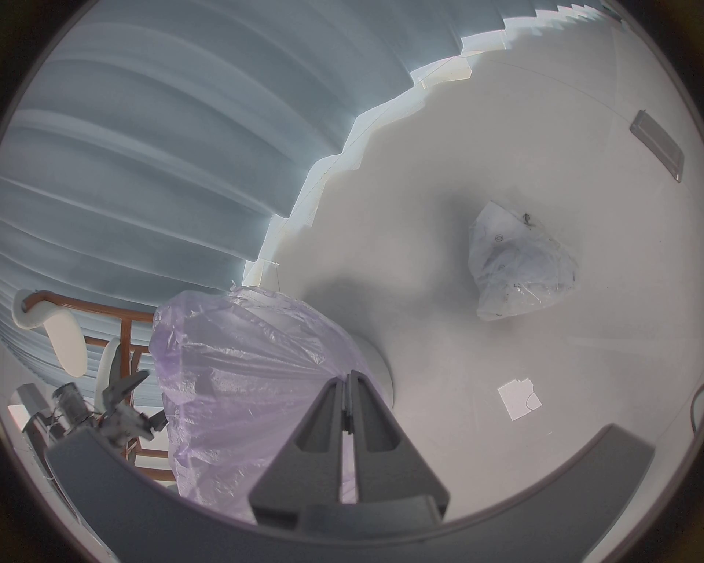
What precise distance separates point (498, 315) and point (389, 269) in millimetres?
171

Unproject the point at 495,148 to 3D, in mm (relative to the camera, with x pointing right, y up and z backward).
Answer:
(213, 197, -206)

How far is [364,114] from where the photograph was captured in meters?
0.41

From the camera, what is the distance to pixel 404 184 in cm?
30.6

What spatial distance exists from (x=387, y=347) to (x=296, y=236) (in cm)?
36.0

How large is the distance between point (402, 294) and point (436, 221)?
0.383 feet

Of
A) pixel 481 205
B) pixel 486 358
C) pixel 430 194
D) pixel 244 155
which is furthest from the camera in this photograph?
pixel 244 155

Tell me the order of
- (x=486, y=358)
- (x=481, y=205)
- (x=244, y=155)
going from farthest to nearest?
(x=244, y=155) > (x=481, y=205) > (x=486, y=358)

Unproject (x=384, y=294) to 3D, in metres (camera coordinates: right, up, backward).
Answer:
(0.051, -0.020, -0.289)

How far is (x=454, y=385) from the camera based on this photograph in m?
0.19

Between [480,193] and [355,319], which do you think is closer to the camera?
[480,193]

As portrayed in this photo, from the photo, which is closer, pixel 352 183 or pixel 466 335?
pixel 466 335

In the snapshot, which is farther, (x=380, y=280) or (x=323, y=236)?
(x=323, y=236)

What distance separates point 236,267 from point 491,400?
0.74m

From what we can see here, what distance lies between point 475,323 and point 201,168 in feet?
1.80

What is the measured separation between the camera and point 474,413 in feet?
0.53

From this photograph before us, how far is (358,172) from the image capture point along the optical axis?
0.39 meters

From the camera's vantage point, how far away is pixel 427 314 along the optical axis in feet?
0.79

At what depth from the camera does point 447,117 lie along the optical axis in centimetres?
27.2

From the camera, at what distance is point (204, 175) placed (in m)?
0.31

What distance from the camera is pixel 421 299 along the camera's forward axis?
0.820ft

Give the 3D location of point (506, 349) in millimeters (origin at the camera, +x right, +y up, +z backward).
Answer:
(162, -70, -160)

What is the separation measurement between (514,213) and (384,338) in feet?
0.75
